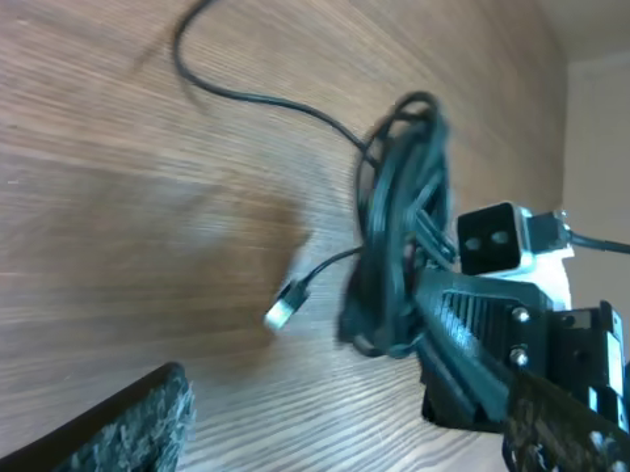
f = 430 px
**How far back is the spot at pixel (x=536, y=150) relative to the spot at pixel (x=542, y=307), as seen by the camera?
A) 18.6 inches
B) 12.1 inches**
A

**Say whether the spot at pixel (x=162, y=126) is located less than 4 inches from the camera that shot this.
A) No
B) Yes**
A

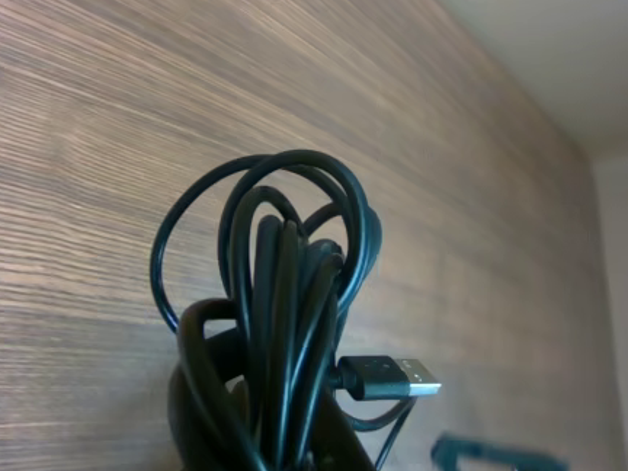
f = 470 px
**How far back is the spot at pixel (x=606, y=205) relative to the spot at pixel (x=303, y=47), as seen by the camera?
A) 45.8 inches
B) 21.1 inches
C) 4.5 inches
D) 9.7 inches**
B

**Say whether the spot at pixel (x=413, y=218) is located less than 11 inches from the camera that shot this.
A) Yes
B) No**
B

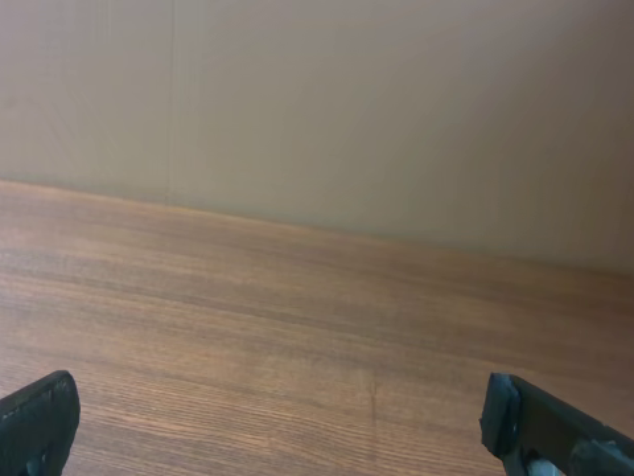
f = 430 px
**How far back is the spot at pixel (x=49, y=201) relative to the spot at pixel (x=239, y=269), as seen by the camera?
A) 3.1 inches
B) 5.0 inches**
A

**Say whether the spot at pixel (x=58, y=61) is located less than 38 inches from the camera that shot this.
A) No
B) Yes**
B

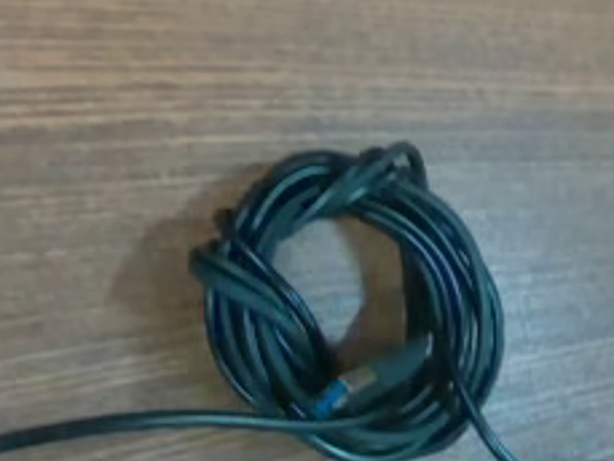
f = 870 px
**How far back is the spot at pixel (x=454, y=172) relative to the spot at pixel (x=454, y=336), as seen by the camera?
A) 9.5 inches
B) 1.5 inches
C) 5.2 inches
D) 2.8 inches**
B

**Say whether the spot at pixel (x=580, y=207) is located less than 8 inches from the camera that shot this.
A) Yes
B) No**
B

